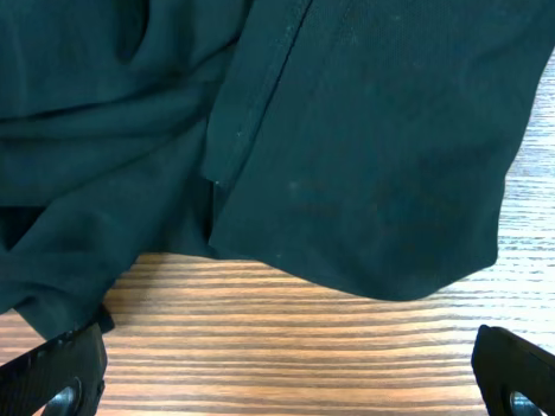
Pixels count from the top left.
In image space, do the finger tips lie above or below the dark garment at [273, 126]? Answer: below
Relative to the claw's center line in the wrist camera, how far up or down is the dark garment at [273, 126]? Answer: 3.1 cm up
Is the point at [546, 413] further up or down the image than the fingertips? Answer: down
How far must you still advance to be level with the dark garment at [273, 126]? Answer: 9.5 cm
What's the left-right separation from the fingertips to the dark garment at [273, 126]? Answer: 1.1 cm to the left
